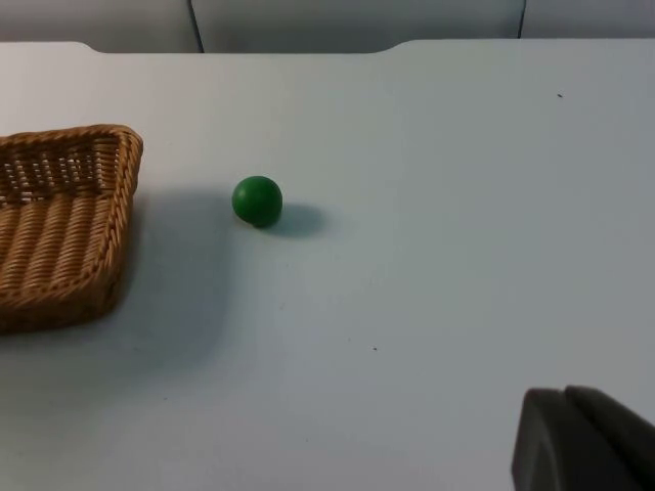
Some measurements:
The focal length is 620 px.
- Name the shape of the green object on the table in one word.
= Sphere
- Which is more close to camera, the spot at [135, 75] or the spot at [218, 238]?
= spot at [218, 238]
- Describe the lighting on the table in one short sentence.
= The light is fairly soft, and objects cast diffuse shadows to their right.
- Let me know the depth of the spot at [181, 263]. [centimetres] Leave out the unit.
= 54
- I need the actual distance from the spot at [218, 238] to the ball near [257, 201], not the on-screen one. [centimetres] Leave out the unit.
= 5
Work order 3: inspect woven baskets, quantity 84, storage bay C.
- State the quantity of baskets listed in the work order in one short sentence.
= The work order lists 84 baskets.
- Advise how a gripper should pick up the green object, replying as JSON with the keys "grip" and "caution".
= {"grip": "Close the jaws gently on opposite sides, around the middle", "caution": "It may roll away if nudged"}
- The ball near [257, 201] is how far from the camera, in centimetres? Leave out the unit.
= 53
